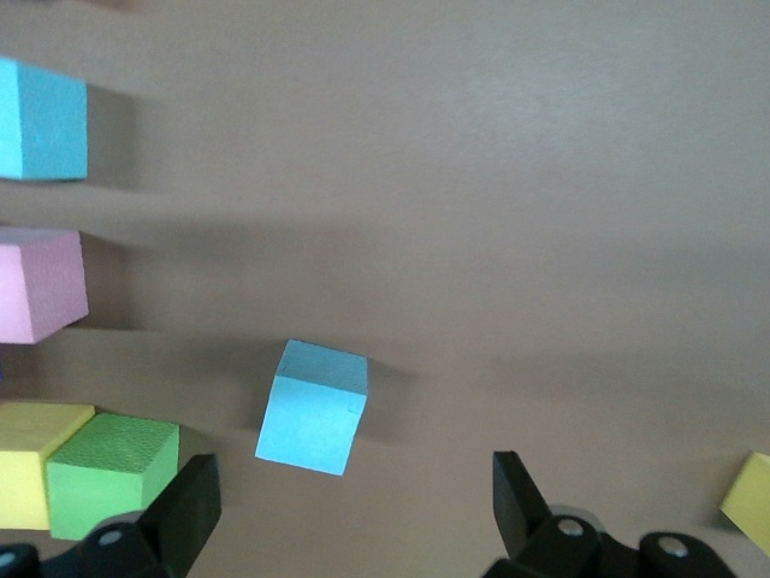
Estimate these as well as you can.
Fill the blank with left or right so the sentence is incorrect for the camera view: 'The gripper is not to the ___ of the green block @ (116,464).' right
Splitting the image with a vertical line between the light blue block @ (319,390) and the pink block @ (43,300), is the pink block @ (43,300) in the right or left part? left
In a left-right flipped copy of this image, is the pink block @ (43,300) to the left or right of the gripper? right
Would shifting the yellow block @ (747,502) to the right, in the camera's view, reduce its clearance from the green block @ (116,464)? no
If the arm must approach the yellow block @ (747,502) from the side without crossing over the light blue block @ (319,390) in the image, should it come from the left or right? right
If rows were numbered upward starting from the bottom edge, which of the light blue block @ (319,390) or the yellow block @ (747,502) would be in a higher-numbered row? the light blue block
